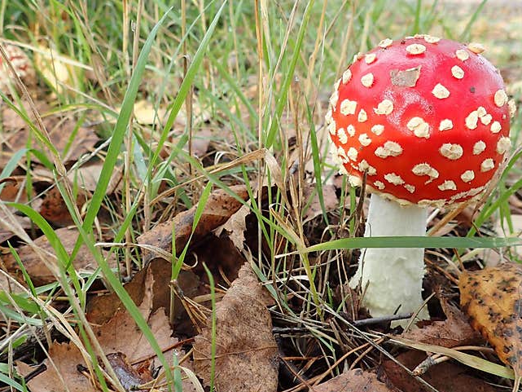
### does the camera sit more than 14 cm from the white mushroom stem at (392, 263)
yes

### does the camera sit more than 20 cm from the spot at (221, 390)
yes

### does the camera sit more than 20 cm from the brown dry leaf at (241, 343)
yes

